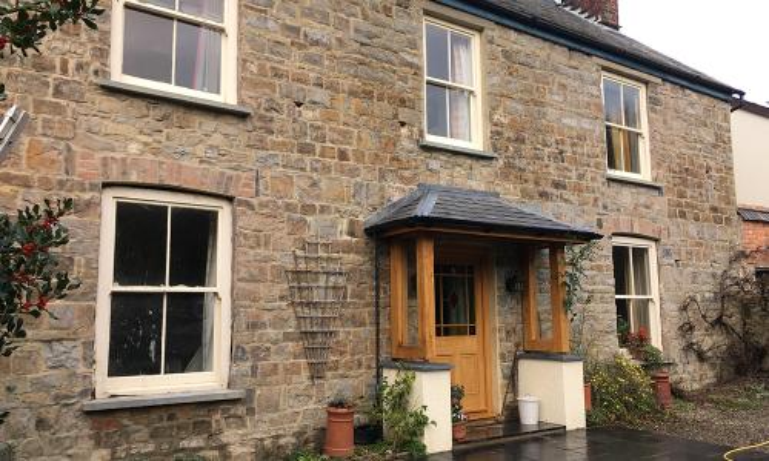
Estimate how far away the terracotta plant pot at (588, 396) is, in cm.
885.2
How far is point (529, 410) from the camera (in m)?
8.367
